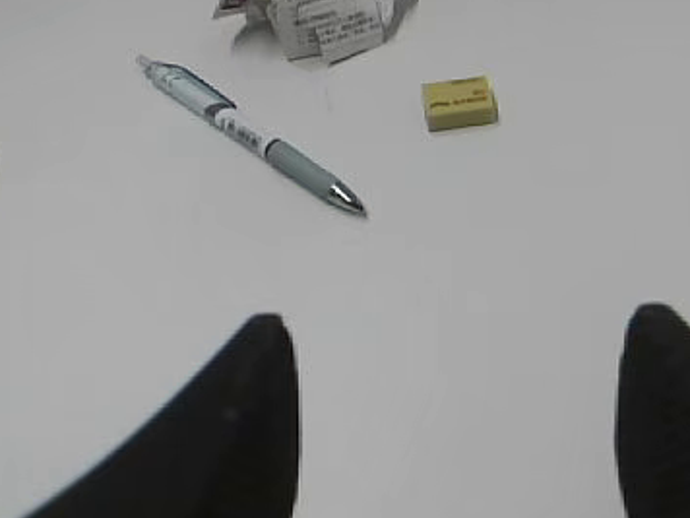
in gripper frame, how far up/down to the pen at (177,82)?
The gripper's vertical error to the pen at (177,82), expressed in its own frame, is 0.071 metres down.
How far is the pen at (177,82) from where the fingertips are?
The gap is 0.368 metres.
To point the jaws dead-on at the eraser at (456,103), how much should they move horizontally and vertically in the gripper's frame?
Move the gripper 0.004 metres to the right and 0.075 metres down.
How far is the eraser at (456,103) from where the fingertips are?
The gap is 0.323 metres.
